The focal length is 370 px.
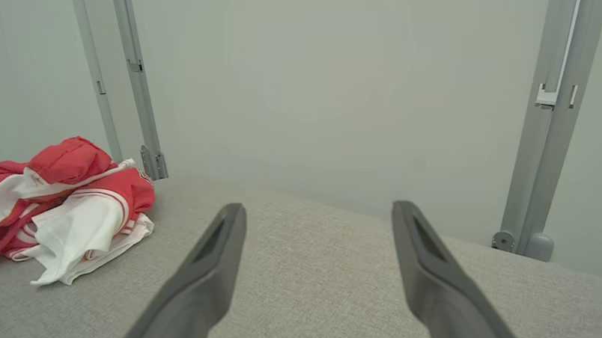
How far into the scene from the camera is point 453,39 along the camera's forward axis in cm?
60.5

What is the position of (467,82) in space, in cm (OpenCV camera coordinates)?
(27.7, -14.3, 61.4)

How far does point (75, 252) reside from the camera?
1.238ft

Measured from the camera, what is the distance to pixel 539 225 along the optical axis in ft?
2.070

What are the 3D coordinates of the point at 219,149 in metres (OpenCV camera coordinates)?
(-0.220, -0.053, 1.010)

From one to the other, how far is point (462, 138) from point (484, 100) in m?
0.074

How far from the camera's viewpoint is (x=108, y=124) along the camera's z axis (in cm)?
102.9

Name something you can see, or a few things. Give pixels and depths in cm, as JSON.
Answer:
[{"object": "garment", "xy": [50, 208], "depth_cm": 44.4}]

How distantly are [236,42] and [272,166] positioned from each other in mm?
299

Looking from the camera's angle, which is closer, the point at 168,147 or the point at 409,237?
the point at 409,237

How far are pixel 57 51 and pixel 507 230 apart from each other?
1053 mm

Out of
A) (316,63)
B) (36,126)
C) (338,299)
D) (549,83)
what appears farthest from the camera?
(36,126)

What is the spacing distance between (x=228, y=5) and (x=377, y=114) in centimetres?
41.7

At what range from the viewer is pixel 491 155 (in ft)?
2.067

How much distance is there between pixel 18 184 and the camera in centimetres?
41.4

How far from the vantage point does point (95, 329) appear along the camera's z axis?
30.5 centimetres

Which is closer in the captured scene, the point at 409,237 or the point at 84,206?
the point at 409,237

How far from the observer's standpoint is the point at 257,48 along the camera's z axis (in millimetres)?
826
